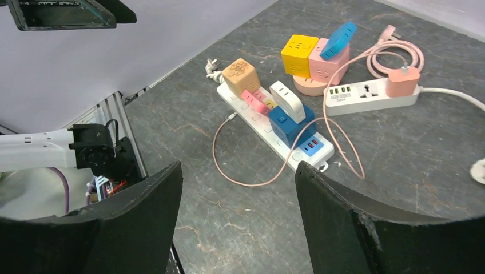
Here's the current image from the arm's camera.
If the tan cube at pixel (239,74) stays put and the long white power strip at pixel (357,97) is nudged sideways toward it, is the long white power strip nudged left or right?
Left.
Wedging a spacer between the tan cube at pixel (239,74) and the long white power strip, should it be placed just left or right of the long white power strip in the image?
Left.
